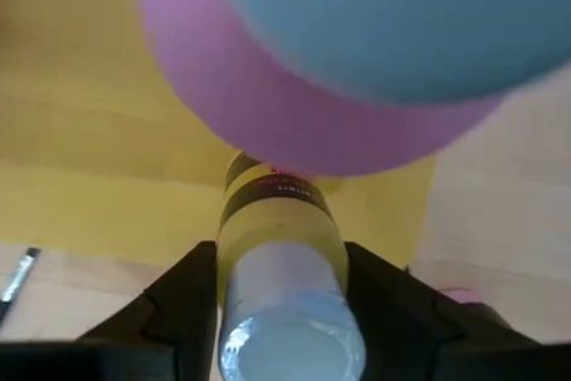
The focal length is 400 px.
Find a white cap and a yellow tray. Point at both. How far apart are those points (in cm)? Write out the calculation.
White cap: at (290, 349), depth ≈ 7.1 cm
Yellow tray: at (69, 162), depth ≈ 19.5 cm
Gap in the image plane ≈ 10.2 cm
Depth gap = 19.5 - 7.1 = 12.4 cm
Straight-line distance = sqrt(gap in the image plane^2 + depth gap^2) = sqrt(10.2^2 + 12.4^2) = 16.1 cm
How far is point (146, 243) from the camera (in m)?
0.20
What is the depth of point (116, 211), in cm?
20.1
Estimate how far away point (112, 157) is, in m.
0.19
